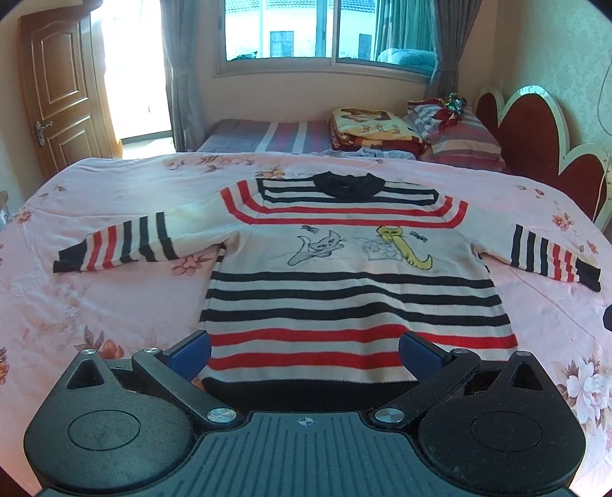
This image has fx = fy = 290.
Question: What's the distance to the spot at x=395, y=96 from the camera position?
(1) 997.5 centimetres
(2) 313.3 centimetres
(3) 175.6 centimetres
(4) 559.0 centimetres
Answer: (3) 175.6 centimetres

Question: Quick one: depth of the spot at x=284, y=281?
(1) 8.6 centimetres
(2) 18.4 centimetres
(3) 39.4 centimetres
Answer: (3) 39.4 centimetres

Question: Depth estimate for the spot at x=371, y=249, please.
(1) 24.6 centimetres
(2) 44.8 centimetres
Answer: (2) 44.8 centimetres

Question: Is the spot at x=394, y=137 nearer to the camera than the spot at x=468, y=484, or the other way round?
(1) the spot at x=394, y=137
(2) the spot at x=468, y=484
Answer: (2) the spot at x=468, y=484

